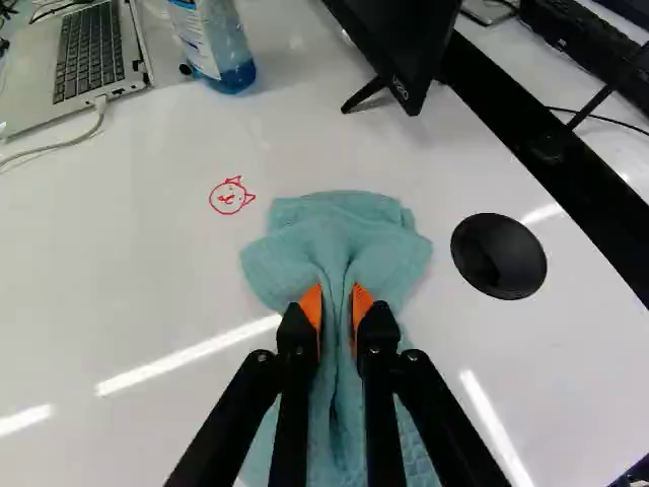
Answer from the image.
If I'm looking through this camera, how far away is the monitor at 401,46? Roughly is fine. Don't use digits. Answer: Twenty-two centimetres.
Tell me the width of the red cat-face drawing at 231,196 in the real world. Roughly is fine. Don't use digits. Answer: Four centimetres.
Could you figure out which of the towel at 340,235 and the red cat-face drawing at 231,196 is farther away? Answer: The red cat-face drawing.
